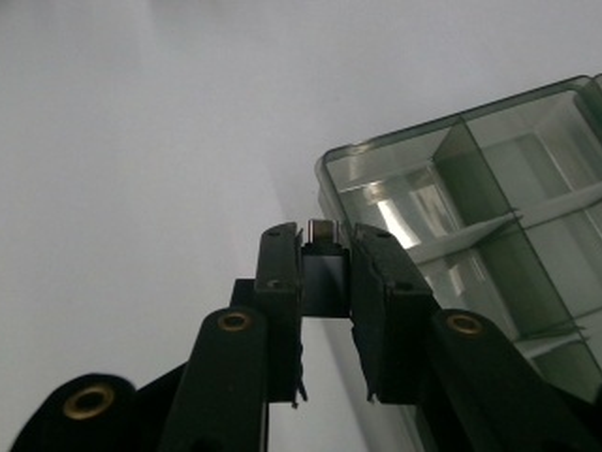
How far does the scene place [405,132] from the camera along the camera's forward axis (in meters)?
0.18

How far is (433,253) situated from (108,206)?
16.0 centimetres

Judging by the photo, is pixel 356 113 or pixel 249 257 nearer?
pixel 249 257

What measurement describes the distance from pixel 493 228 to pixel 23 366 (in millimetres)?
213

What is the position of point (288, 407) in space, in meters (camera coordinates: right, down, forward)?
(-0.005, 0.078, 0.175)

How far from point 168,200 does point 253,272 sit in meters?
0.06

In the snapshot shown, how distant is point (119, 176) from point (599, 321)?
0.23 metres

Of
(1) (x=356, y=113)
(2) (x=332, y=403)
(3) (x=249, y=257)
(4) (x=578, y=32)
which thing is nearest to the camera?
(2) (x=332, y=403)

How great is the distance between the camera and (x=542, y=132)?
21.8cm

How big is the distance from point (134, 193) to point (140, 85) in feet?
0.22

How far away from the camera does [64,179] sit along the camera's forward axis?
0.21 meters

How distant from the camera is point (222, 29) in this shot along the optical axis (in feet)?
0.80

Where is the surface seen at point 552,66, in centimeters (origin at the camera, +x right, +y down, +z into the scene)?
(14.4, -9.1, 24.0)

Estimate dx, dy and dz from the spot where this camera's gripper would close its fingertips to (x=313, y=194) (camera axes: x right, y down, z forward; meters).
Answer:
(0.002, -0.022, 0.096)

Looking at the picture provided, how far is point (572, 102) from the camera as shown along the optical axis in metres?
0.19

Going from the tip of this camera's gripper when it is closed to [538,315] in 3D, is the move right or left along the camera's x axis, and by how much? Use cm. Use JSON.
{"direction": "right", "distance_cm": 9.2}

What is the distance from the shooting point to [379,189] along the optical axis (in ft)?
0.69

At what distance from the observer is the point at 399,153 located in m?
0.19

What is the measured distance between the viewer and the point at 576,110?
0.636ft

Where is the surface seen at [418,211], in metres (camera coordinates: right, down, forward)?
(0.058, -0.007, 0.206)

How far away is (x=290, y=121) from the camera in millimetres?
223

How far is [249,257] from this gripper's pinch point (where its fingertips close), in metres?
0.09

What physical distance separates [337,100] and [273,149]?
47 mm

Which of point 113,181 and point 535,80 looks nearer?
point 113,181

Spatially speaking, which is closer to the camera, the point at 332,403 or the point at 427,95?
the point at 332,403

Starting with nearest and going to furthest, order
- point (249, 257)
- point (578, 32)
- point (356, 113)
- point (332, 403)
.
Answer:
1. point (332, 403)
2. point (249, 257)
3. point (356, 113)
4. point (578, 32)

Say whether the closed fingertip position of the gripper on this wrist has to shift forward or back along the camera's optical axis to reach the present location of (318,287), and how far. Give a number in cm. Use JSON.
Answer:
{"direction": "back", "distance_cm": 2.1}
